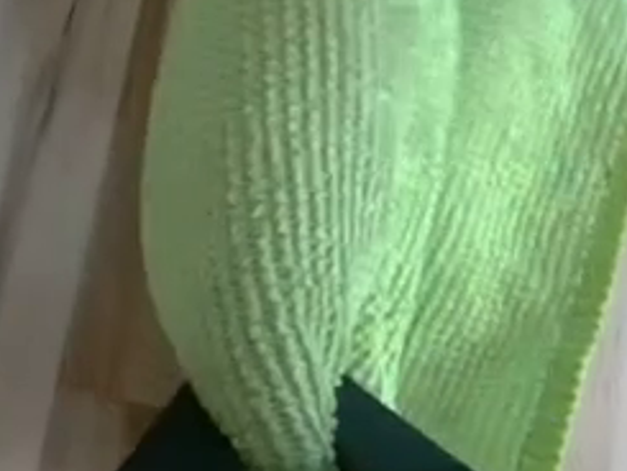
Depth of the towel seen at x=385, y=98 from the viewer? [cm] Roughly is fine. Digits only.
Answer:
11
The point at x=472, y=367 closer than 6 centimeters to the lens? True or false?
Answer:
False.
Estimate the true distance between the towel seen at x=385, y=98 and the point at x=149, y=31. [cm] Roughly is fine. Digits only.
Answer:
3
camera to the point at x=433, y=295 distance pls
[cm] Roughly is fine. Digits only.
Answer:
11
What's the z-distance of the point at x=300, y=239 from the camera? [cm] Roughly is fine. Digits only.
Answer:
10
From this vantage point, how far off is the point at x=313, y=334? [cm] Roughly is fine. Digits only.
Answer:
9
